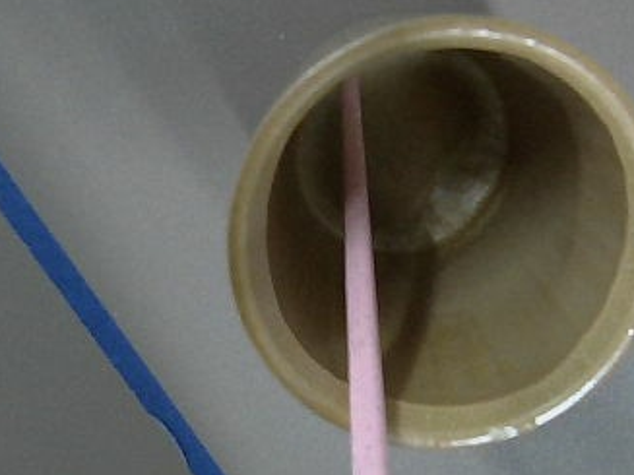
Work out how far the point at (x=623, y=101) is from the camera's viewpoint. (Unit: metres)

About 0.157 metres from the camera.

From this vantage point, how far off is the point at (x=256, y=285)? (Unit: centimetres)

About 16.8 centimetres from the camera.

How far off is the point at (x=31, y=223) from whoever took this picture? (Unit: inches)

11.6 inches, roughly.

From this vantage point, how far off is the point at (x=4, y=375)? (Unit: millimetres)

It's 310 millimetres away.

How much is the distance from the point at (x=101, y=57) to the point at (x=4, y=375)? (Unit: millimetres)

About 116 millimetres.

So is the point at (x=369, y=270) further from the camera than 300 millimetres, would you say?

No.

